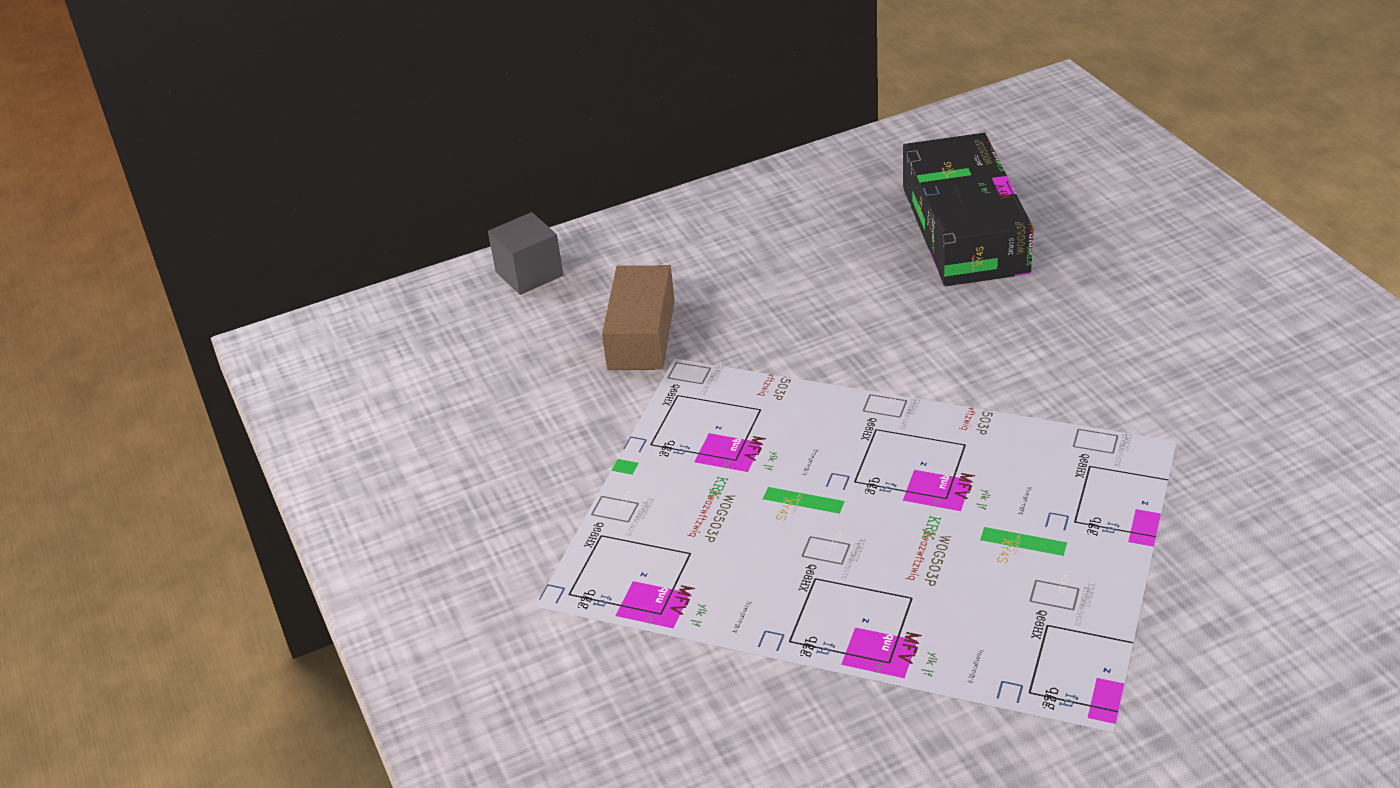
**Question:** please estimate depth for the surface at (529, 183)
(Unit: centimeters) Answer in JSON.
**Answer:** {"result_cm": 151.1}

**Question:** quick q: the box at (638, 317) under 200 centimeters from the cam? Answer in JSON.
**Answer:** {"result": true}

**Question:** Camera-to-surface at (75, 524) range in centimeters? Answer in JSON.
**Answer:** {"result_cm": 188.7}

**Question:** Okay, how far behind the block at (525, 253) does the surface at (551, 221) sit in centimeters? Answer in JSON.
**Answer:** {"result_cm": 45.5}

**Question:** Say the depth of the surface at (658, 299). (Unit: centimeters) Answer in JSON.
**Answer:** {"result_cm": 104.2}

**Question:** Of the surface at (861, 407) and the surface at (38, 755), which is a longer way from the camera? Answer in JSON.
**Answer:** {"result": "surface at (38, 755)"}

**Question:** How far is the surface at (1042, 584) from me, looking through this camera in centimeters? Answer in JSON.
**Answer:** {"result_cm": 88.0}

